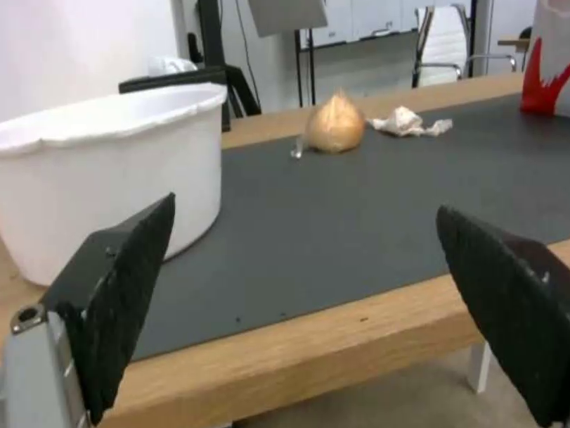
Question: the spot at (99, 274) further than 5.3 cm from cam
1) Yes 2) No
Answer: 1

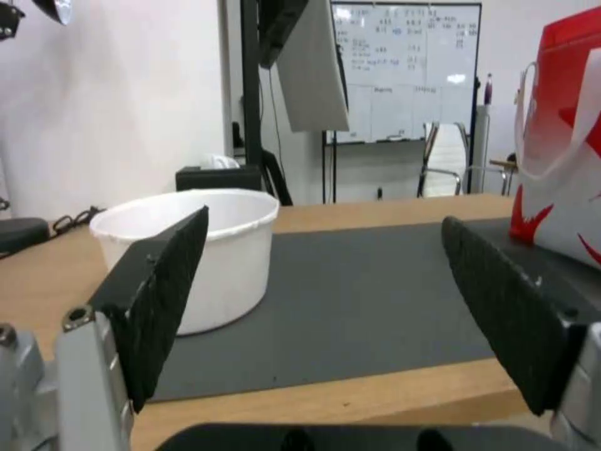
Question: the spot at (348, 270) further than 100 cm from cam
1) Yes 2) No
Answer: 2

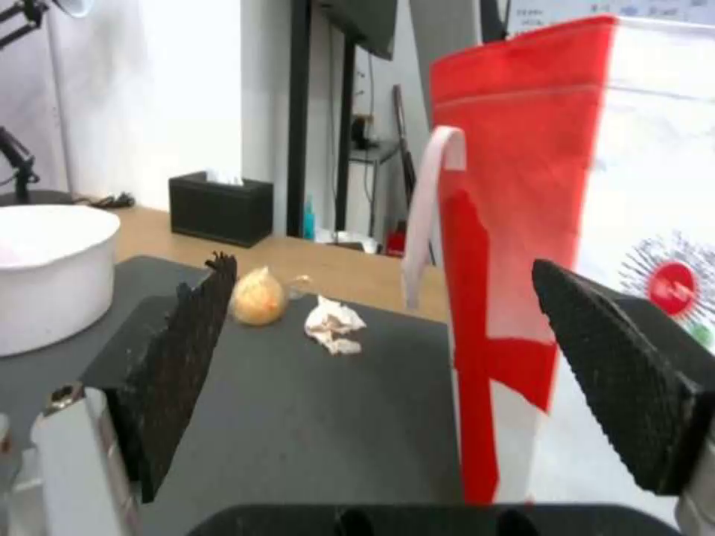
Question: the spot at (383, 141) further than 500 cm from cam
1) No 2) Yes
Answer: 1

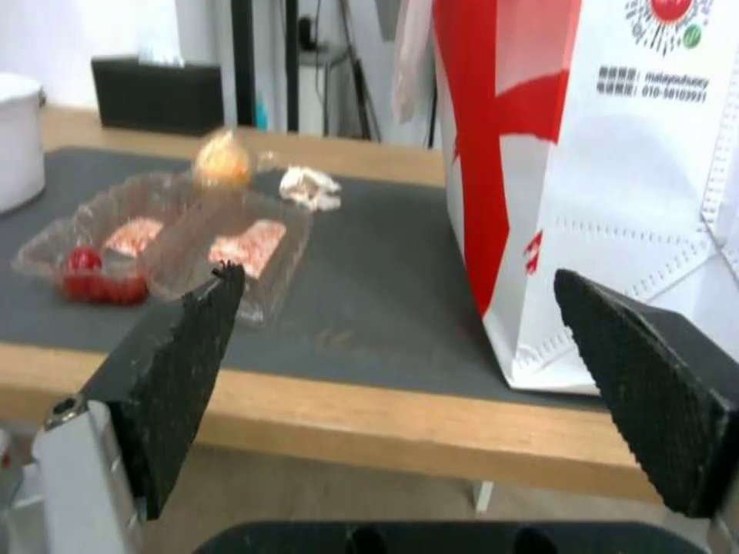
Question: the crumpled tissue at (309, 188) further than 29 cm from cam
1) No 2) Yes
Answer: 2

